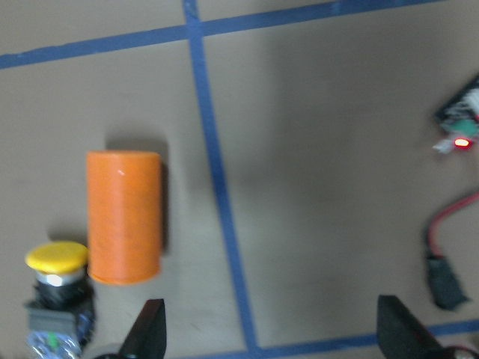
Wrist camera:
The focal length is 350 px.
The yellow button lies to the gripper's left.
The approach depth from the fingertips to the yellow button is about eight centimetres.
